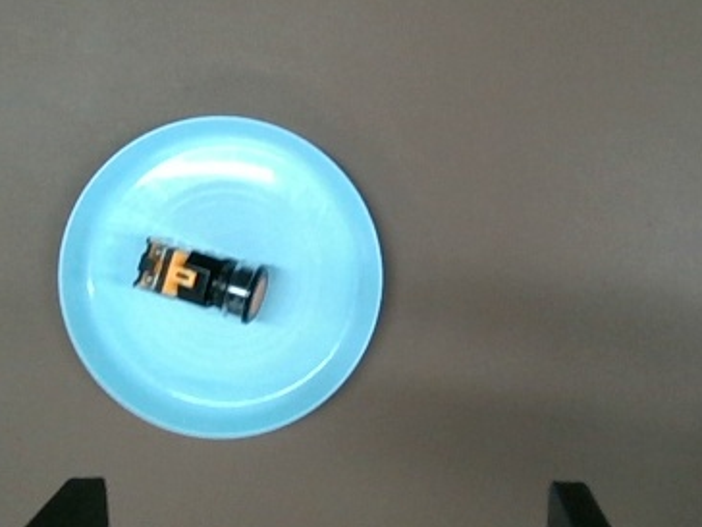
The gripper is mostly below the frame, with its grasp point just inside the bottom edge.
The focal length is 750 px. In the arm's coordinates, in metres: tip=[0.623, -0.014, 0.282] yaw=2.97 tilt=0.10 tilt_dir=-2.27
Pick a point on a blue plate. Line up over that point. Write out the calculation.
Blue plate: at (311, 348)
Where the gripper would land: (336, 344)
Gap right in the image ≈ -0.015 m
Gap up in the image ≈ -0.003 m
Image right, in the arm's axes = (cos(yaw), sin(yaw)) = (cos(2.97), sin(2.97)) = (-0.985, 0.171)
Image up, in the arm's axes = (-sin(yaw), cos(yaw)) = (-0.171, -0.985)
Move = gap right × image right + gap up × image up = -0.015 × (-0.985, 0.171) + (-0.003) × (-0.171, -0.985) = (0.015, 0.000) m
New position = tip + move = (0.623, -0.014) + (0.015, 0.000) = (0.638, -0.014) m
Length of the move = √(0.015² + 0.000²) = 0.015 m
Lined up before the move (within 0.02 m)? 0.015 < 0.02, so yes
